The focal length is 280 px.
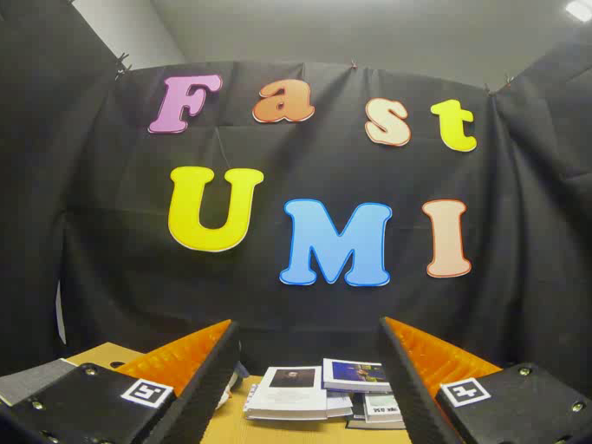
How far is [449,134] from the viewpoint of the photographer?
3.124ft

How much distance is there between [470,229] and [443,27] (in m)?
2.01

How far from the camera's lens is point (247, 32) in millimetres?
1964

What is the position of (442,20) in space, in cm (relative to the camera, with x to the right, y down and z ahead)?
(113.1, -181.6, 144.8)

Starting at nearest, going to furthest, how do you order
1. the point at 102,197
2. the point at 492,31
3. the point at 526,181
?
1. the point at 526,181
2. the point at 102,197
3. the point at 492,31

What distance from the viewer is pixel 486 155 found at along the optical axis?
905 mm

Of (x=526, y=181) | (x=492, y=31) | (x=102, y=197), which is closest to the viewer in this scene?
(x=526, y=181)

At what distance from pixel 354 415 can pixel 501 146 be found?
1150 mm

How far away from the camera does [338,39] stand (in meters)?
1.93

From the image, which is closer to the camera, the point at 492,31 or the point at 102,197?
the point at 102,197

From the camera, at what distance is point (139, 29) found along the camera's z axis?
1496 millimetres

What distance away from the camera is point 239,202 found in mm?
942

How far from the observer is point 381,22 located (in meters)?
1.66

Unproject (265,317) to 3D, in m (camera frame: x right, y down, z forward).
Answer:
(-0.100, 0.355, 0.869)

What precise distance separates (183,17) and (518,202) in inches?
114.50

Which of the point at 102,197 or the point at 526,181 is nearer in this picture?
the point at 526,181

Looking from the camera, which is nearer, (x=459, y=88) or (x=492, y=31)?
(x=459, y=88)

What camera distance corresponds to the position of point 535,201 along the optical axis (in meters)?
0.71

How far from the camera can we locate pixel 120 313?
2.812ft

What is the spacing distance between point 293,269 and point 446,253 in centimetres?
52.0

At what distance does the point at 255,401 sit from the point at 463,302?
75.0 centimetres

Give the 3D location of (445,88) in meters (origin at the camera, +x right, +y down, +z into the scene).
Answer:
(0.668, -0.688, 1.014)

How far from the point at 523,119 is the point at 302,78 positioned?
943mm
